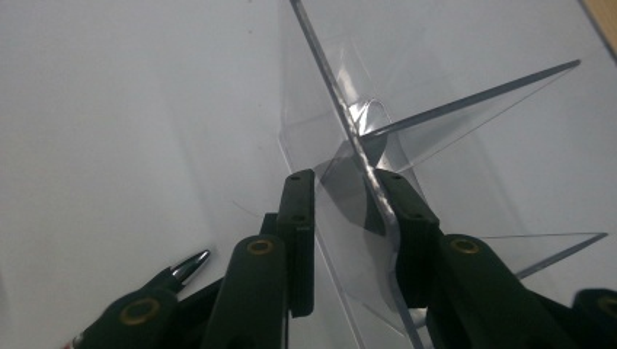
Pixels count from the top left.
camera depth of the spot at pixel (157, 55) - 16 centimeters
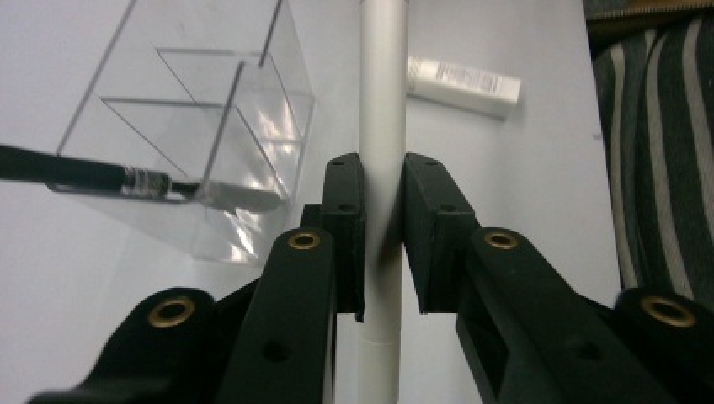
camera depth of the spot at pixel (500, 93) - 23 centimeters
